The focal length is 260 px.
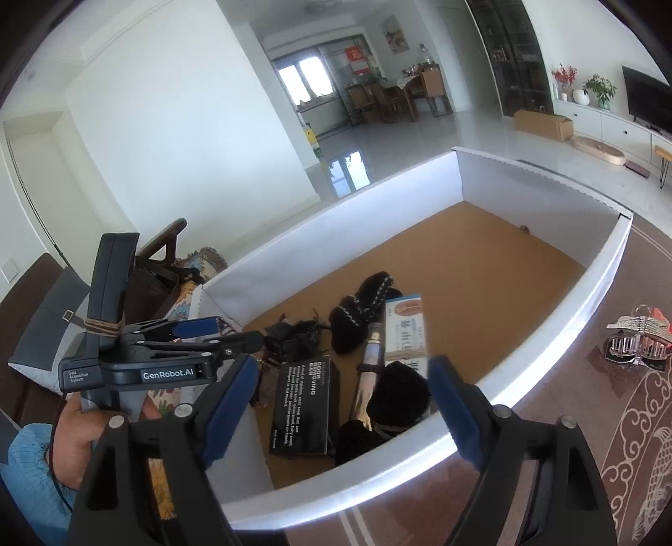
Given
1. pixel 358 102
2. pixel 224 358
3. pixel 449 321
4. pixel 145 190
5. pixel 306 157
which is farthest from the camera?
pixel 358 102

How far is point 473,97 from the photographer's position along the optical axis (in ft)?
9.624

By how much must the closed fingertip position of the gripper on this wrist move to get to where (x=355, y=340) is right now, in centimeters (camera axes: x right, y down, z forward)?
(1.5, 2.1, 15.2)

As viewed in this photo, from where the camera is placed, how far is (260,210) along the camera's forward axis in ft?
6.455

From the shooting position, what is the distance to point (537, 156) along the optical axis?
146.5 cm

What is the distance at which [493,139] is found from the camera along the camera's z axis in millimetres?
1940

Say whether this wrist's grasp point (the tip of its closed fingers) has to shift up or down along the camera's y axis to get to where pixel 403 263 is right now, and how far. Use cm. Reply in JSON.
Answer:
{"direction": "up", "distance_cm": 7.2}

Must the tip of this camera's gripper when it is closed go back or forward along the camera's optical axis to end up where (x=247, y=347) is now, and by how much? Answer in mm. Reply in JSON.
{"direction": "forward", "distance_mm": 61}

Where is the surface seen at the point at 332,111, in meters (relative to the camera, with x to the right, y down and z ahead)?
(-0.161, -3.581, 4.367)

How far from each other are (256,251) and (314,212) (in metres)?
1.739

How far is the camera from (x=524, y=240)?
289 millimetres

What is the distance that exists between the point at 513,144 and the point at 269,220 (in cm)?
235.6

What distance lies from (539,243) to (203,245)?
2.223m

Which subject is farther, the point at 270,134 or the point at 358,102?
the point at 358,102

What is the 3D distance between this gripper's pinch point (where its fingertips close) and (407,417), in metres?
0.089

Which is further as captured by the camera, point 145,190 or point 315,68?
point 315,68

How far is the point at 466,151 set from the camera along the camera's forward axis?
13.32 inches

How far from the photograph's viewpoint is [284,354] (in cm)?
28.5

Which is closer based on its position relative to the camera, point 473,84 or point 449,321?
point 449,321

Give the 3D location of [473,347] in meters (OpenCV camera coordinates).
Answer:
(0.130, 0.058, 0.226)

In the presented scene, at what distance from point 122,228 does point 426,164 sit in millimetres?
2352

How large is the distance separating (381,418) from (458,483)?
0.088m

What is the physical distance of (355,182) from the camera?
7.198 feet

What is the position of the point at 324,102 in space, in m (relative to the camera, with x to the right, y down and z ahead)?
(-0.327, -3.714, 4.198)

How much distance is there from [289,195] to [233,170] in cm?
50.9

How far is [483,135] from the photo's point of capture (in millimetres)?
2105

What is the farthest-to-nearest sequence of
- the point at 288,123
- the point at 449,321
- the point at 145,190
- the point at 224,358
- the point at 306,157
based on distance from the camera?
the point at 306,157
the point at 288,123
the point at 145,190
the point at 449,321
the point at 224,358
